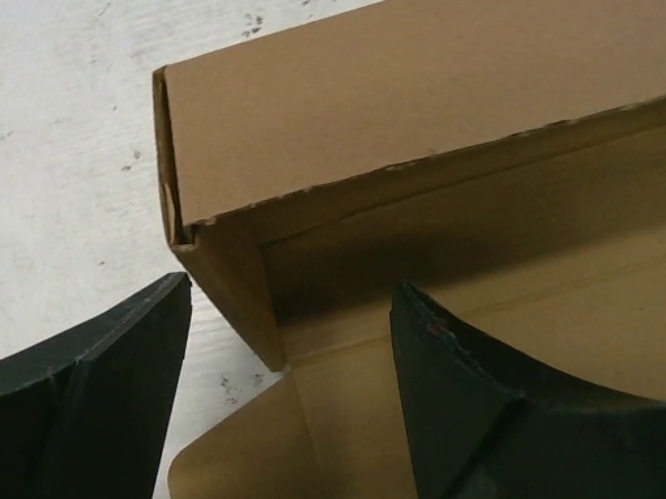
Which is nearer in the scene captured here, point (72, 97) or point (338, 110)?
point (338, 110)

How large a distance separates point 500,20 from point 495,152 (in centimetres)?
7.1

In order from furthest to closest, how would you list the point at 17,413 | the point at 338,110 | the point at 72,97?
the point at 72,97 → the point at 338,110 → the point at 17,413

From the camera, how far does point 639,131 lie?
19.7 cm

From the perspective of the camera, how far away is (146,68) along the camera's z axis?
0.713 ft

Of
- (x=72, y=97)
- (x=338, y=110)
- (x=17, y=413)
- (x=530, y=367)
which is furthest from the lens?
(x=72, y=97)

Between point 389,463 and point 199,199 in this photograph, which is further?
point 389,463

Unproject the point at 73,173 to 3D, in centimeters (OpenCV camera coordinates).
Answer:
(-10.9, -3.2, 20.8)

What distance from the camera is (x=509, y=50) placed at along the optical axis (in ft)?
0.39

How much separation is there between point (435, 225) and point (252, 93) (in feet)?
0.32

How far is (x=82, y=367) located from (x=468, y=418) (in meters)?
0.06

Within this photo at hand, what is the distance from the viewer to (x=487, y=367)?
85 millimetres

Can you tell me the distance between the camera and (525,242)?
0.633ft

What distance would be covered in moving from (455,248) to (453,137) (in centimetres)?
9.0

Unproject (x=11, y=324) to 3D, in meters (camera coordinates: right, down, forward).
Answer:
(-0.127, 0.030, 0.196)

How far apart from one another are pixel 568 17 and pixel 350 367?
0.415 feet

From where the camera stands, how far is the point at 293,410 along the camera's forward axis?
7.14 inches

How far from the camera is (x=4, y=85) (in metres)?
0.22

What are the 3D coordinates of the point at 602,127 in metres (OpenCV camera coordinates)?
(0.098, -0.045, 0.190)

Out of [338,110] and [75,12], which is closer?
[338,110]

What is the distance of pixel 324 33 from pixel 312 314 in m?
0.10

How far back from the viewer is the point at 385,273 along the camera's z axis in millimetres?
194

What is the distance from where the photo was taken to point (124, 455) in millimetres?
101
